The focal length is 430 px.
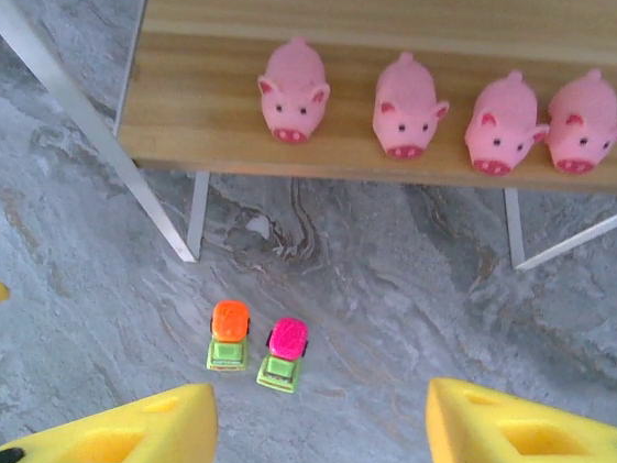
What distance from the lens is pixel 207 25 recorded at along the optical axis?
9.52 inches

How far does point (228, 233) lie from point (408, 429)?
21.4 centimetres

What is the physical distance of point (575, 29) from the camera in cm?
25.3

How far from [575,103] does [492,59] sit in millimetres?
57

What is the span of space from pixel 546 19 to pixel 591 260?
0.740ft

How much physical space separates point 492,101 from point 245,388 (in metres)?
0.260

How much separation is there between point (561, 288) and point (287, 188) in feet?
0.839

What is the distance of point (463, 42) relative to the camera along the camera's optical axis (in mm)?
245

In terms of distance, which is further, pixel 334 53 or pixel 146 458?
pixel 334 53

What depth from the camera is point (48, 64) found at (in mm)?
145

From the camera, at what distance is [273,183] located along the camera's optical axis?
38.8 centimetres

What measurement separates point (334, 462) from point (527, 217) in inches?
10.60

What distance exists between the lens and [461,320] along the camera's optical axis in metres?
0.353

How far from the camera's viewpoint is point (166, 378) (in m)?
0.329

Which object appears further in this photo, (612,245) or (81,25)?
(81,25)

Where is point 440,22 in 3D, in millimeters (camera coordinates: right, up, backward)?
(77, 122, -250)

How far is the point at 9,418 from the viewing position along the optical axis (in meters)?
0.314

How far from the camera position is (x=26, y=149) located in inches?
15.30

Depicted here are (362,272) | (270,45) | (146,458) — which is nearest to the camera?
(146,458)

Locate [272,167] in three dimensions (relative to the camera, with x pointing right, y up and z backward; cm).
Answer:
(-1.8, 3.2, -21.8)

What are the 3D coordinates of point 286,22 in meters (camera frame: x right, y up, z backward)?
(-0.012, 0.118, -0.245)

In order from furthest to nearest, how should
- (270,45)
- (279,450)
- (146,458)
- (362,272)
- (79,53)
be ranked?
(79,53), (362,272), (279,450), (270,45), (146,458)

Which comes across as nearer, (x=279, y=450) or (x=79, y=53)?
(x=279, y=450)
